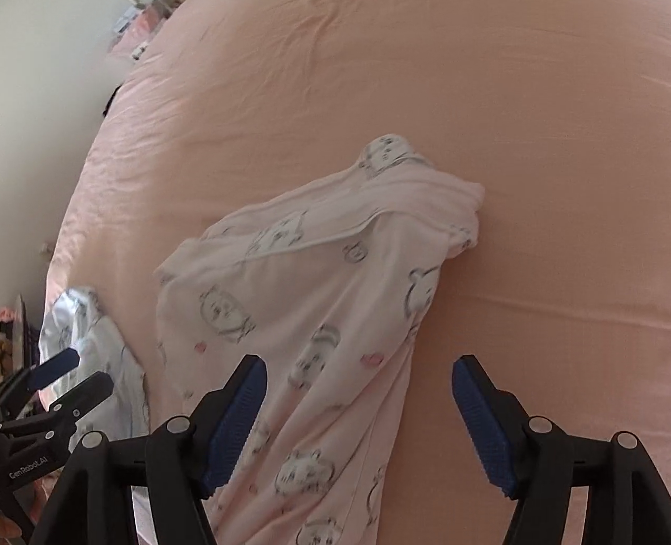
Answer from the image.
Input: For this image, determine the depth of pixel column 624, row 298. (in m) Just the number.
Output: 0.126
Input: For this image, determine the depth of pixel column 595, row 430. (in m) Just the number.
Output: 0.118
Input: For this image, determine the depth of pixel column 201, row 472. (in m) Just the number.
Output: 0.064
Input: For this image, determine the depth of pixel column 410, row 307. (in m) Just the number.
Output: 0.143
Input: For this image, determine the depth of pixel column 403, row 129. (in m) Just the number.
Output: 0.209
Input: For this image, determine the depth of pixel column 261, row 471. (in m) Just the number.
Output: 0.174
